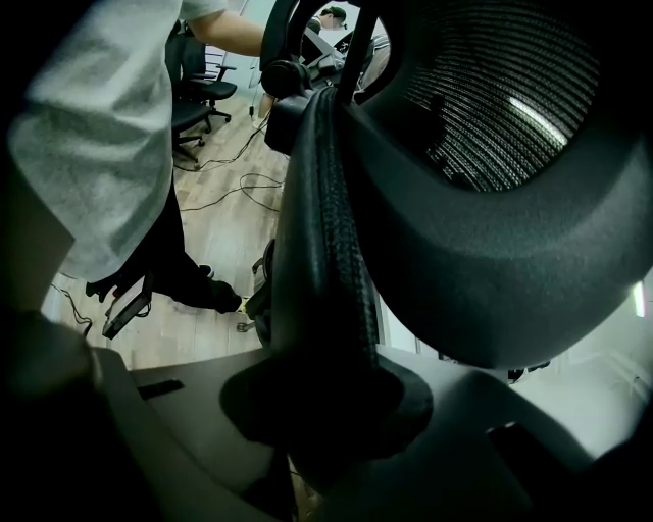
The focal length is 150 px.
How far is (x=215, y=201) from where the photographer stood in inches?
37.55

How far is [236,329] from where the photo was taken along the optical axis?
769 millimetres

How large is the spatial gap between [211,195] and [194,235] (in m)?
0.356

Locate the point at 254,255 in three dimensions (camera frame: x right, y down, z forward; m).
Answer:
(-0.506, -0.036, 0.994)

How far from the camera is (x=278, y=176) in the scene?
134.4 cm

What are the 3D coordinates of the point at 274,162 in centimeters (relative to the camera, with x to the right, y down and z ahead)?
(-55.4, -101.7, 139.2)

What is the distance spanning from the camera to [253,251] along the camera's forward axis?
3.279 feet

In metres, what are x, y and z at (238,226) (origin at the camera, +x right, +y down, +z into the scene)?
(-0.643, -0.241, 0.993)

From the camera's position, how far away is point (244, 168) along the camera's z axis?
117.7cm

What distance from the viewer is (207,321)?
699 millimetres

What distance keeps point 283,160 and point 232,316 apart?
5.159 ft

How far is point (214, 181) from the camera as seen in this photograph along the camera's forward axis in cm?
98.9

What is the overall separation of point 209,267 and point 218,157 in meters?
1.060

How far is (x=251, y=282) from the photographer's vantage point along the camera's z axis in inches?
36.29

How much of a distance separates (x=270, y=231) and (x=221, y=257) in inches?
15.76

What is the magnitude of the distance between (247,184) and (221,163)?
1.103ft

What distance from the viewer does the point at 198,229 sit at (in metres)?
0.835

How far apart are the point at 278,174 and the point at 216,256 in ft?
3.213

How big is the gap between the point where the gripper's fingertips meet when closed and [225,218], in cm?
117.6
